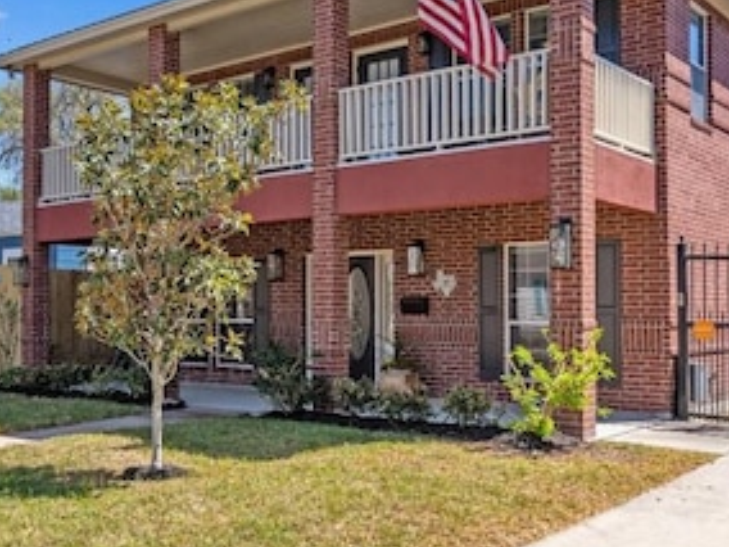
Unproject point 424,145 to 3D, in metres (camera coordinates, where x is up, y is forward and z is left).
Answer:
(1.55, 11.22, -0.70)

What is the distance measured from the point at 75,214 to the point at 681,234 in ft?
30.2

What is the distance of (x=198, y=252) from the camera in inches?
305

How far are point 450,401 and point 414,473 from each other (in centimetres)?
271

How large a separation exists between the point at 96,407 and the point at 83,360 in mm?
3841

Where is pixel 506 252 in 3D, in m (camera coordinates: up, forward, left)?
(0.28, 13.05, -1.96)

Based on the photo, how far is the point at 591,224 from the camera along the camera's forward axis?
990cm

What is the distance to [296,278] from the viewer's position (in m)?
15.3

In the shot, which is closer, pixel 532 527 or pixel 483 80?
pixel 532 527

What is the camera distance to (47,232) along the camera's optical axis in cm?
1532

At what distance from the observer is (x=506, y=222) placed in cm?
1301

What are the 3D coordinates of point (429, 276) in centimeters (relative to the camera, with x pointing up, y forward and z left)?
(-4, 1375, -94)

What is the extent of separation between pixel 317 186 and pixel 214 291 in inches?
186

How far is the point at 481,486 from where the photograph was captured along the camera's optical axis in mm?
7282

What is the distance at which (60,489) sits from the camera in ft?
22.6

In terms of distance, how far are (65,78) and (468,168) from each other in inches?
380

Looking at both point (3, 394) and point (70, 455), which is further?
point (3, 394)

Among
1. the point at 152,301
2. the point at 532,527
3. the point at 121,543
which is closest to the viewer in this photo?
the point at 121,543

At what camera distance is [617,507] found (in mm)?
7139

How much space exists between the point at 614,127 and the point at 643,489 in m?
4.72

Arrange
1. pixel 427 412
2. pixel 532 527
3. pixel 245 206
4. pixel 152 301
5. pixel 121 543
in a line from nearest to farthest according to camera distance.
1. pixel 121 543
2. pixel 532 527
3. pixel 152 301
4. pixel 427 412
5. pixel 245 206

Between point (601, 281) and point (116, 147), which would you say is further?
point (601, 281)

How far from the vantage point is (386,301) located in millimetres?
14417
